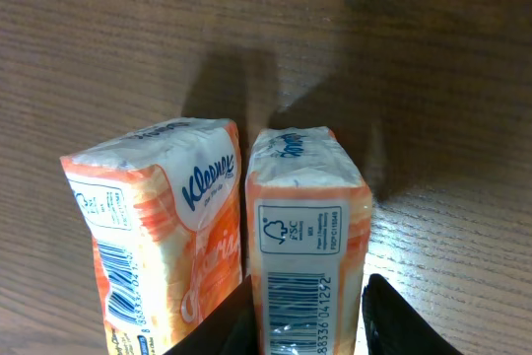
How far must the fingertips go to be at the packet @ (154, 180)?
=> approx. 5.4 centimeters
